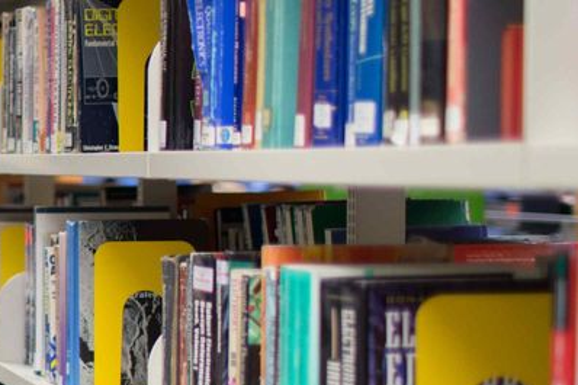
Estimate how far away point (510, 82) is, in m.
1.407
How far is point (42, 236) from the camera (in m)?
2.525
